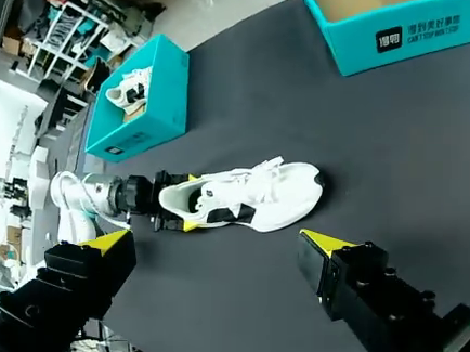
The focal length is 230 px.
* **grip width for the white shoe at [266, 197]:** 10 centimetres
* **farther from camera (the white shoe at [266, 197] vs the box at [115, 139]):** The box
